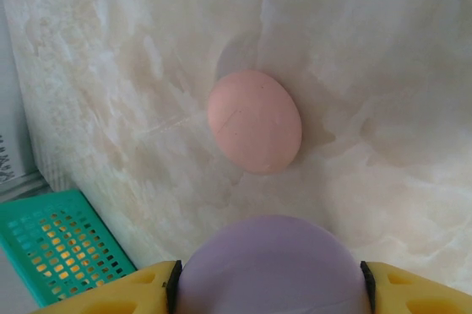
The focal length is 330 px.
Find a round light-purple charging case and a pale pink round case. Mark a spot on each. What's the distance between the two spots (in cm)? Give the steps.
Round light-purple charging case: at (272, 284), depth: about 7.2 cm
Pale pink round case: at (253, 119), depth: about 13.9 cm
Offset in the image plane: about 4.4 cm
Depth offset = 13.9 - 7.2 = 6.7 cm
Total distance = sqrt(offset in the image plane^2 + depth offset^2) = sqrt(4.4^2 + 6.7^2) = 8.0 cm
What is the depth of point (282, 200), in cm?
18.2
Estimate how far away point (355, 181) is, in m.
0.144
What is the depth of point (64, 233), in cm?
41.8
